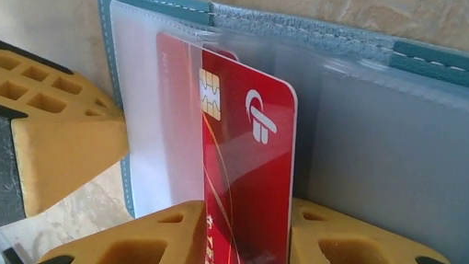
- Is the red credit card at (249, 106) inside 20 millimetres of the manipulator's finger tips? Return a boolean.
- false
